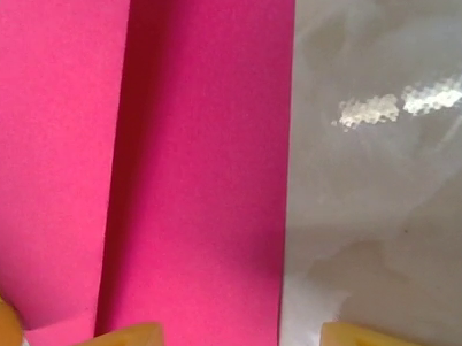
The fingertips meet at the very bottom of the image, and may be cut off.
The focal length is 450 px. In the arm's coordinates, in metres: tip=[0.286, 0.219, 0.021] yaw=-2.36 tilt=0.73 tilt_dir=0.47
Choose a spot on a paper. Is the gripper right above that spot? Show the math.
Paper: at (190, 251)
Spot straight below the gripper: (277, 319)
Error right in the picture ≈ -0.023 m
Error up in the picture ≈ 0.011 m
Picture right, in the arm's axes = (cos(yaw), sin(yaw)) = (cos(-2.36), sin(-2.36)) = (-0.710, -0.704)
Picture up, in the arm's axes = (-sin(yaw), cos(yaw)) = (0.704, -0.710)
Move = error right · picture right + error up · picture up = -0.023 · (-0.710, -0.704) + 0.011 · (0.704, -0.710) = (0.024, 0.008) m
New position = tip + move = (0.286, 0.219) + (0.024, 0.008) = (0.310, 0.227) m
Distance to move = √(0.024² + 0.008²) = 0.025 m
Lined up (within 0.02 m)? 0.025 ≥ 0.02, so no
